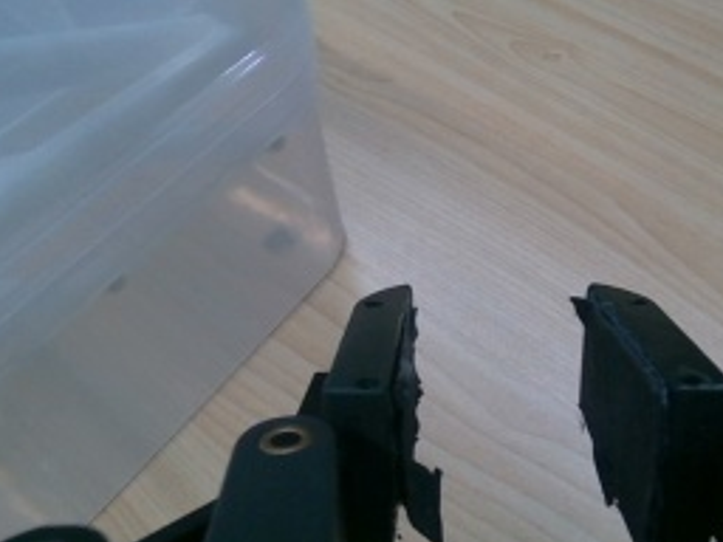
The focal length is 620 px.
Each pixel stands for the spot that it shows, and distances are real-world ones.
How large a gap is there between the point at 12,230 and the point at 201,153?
46mm

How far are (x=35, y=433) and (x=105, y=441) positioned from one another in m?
0.03

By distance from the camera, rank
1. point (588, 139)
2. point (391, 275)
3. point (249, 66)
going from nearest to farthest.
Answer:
point (249, 66)
point (391, 275)
point (588, 139)

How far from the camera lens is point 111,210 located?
15.2cm

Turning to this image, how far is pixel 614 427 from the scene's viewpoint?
3.26 inches

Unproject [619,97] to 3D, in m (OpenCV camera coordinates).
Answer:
(0.129, -0.087, 0.293)

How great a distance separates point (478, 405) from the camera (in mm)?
222

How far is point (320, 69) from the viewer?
0.33 metres

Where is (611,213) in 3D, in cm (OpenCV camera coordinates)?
(11.0, -2.6, 25.9)

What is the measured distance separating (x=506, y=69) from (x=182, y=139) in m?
0.21

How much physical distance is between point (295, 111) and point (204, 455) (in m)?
0.13

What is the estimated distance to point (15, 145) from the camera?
14.4cm

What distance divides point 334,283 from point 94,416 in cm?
10.2

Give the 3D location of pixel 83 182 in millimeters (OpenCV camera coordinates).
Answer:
(-60, -19, 145)

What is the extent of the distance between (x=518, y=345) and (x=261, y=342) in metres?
0.10

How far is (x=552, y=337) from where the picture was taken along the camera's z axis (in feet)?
0.76

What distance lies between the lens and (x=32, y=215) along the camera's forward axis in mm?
140

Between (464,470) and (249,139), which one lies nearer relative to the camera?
(249,139)

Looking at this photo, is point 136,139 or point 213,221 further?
point 213,221

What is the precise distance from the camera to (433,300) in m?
0.25

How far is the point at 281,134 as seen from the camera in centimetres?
18.5

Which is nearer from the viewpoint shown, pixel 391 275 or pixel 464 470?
pixel 464 470

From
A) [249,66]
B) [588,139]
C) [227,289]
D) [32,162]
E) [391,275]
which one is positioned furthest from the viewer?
[588,139]
